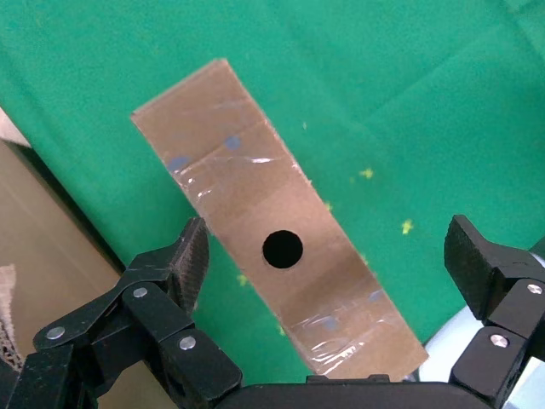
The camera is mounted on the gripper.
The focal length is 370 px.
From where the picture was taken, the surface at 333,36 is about 42.2 cm away.
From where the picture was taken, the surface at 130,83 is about 39.3 cm away.
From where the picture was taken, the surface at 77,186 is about 38.8 cm away.
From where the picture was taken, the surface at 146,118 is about 16.8 cm away.
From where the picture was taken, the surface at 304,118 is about 42.2 cm away.
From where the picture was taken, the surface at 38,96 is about 38.2 cm away.
